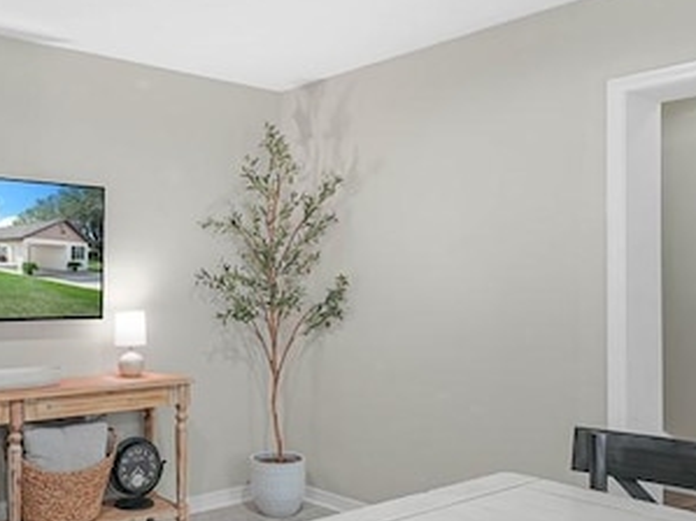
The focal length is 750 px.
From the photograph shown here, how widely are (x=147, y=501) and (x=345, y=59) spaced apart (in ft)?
8.59

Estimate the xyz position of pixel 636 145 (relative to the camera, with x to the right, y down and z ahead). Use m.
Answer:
(1.16, -0.47, 3.43)

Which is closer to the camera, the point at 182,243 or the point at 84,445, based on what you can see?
the point at 84,445

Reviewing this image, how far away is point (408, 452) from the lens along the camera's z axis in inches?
161

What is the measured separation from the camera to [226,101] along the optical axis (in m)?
4.54

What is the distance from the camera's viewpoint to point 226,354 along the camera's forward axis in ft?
14.6

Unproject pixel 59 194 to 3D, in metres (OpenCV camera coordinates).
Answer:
(-1.45, -0.34, 3.59)

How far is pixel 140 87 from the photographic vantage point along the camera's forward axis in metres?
4.09

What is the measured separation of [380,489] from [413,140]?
193 centimetres

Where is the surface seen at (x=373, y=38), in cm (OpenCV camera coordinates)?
(10, -111, 393)

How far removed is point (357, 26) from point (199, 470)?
2.59 meters

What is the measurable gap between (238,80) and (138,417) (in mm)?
2088

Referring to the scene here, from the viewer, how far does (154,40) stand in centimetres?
372

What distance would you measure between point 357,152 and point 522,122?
1.01m

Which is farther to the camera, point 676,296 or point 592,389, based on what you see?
point 676,296

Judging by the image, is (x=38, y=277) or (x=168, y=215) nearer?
(x=38, y=277)

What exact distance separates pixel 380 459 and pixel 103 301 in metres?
1.77

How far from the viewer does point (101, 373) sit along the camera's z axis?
384 cm

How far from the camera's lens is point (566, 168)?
3.58 m

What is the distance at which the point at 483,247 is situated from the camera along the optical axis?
3855 millimetres

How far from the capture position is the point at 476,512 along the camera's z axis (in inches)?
69.5
